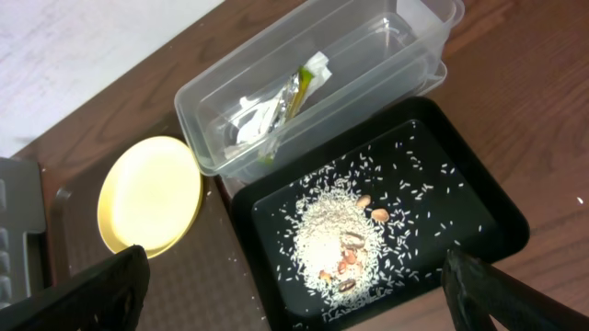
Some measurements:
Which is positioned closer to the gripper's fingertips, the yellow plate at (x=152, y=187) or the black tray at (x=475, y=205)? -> the black tray
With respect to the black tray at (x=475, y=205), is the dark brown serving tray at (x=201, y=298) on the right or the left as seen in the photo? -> left
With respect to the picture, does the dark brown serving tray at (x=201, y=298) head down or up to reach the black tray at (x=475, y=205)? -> up
